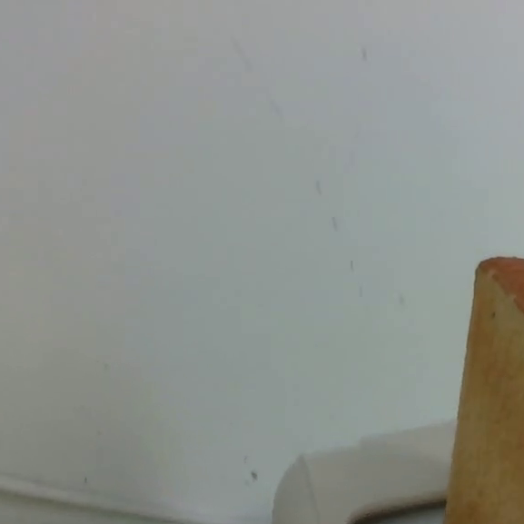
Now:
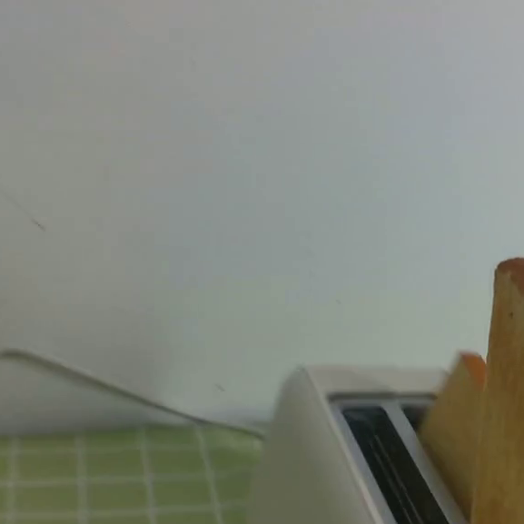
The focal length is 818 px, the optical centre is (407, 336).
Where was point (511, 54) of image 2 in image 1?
out of view
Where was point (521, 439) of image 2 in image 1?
moved
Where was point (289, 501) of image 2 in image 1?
out of view
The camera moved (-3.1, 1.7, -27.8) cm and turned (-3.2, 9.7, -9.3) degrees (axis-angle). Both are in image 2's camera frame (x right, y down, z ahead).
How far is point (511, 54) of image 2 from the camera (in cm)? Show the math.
In image 1: out of view, so can't triangulate
Depth ≈ 66.4 cm
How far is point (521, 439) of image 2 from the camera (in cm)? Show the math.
In image 1: it moved, so can't triangulate
Depth ≈ 17.8 cm
